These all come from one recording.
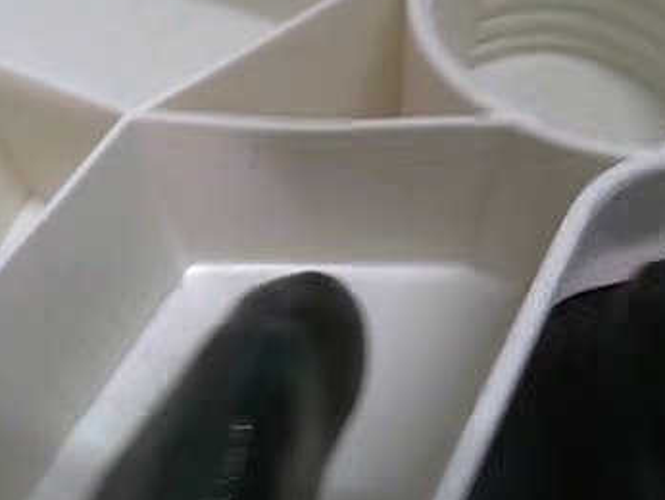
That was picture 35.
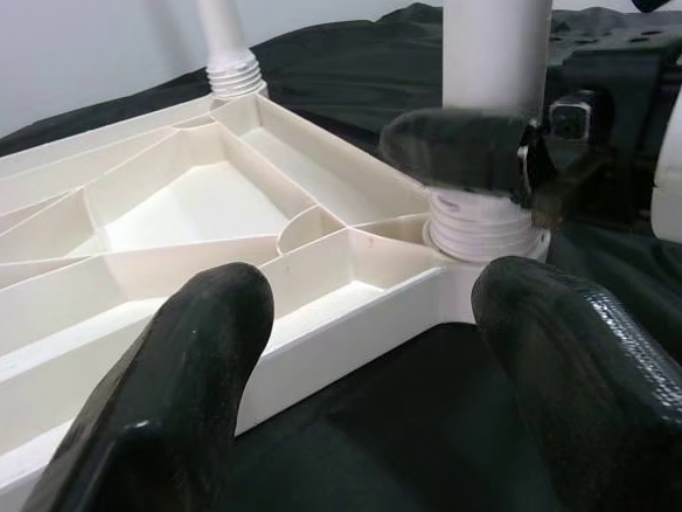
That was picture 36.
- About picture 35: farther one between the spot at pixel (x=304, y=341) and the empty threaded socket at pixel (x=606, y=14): the empty threaded socket at pixel (x=606, y=14)
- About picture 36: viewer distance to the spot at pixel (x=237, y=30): 407mm
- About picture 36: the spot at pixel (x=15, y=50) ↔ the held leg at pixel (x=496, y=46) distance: 440mm
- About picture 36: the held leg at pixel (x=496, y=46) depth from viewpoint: 158mm
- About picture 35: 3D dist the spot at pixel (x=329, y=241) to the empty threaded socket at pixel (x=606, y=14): 69mm
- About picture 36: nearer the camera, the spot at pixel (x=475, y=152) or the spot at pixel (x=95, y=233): the spot at pixel (x=475, y=152)
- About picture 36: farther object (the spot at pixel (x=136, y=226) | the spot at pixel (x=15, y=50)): the spot at pixel (x=15, y=50)
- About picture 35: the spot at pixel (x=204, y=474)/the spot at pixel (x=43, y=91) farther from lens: the spot at pixel (x=43, y=91)
